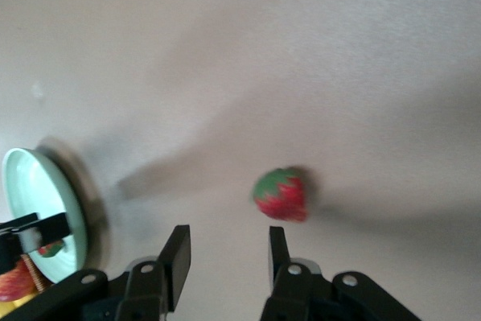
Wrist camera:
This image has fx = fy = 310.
Rotate the picture 270 degrees clockwise. Does the strawberry located at (277, 194) end up below or above the apple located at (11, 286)?
above

Once the picture is given a quarter turn to the right, is the apple positioned higher or lower than the strawberry located at (277, 194)?
higher

If the goal is to get the plate located at (36, 187) nearer the photo's vertical midline, should I tap its right or left side?
left

Suppose the robot wants the plate located at (36, 187) to leave its view as fast as possible. Should it rotate the camera right or left?
right

Under the rule 'ignore the apple unless it is the farther of it and the strawberry located at (277, 194) from the lens', is the apple ignored?
no

Printing this photo line by line beginning at the top, would the strawberry located at (277, 194) start printing earlier than the apple?
yes

